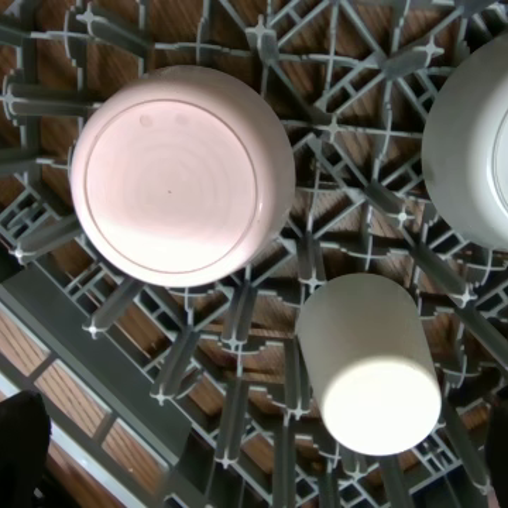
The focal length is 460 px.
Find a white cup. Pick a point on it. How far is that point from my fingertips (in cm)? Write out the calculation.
Where the fingertips would meet: pixel (265, 417), depth: about 9.5 cm
White cup: pixel (367, 354), depth: about 21.0 cm
Forward = object depth - fingertip depth = 21.0 - 9.5 = 11.5 cm
Right of the fingertips: about 4.6 cm
Down from the fingertips: about 1.2 cm
Straight-line distance = sqrt(forward^2 + right^2 + down^2) = sqrt(11.5^2 + 4.6^2 + 1.2^2) = 12.4 cm
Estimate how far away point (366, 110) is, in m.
0.28
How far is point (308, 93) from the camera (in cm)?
27.4
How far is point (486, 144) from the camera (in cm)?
20.3
